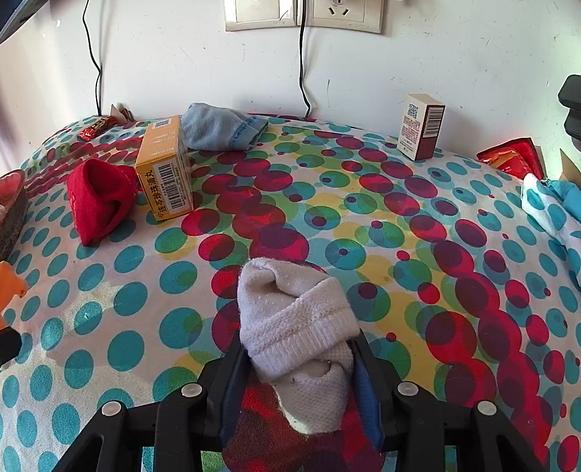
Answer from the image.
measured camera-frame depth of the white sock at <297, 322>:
9.4 centimeters
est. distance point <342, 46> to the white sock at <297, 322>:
27.7 centimeters
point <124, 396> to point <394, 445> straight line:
12.3 centimeters
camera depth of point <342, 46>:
23.7 centimeters
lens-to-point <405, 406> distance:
6.3 centimeters
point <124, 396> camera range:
10.1 centimeters
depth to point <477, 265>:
15.3 centimeters
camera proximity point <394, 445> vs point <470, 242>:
Point <394, 445>
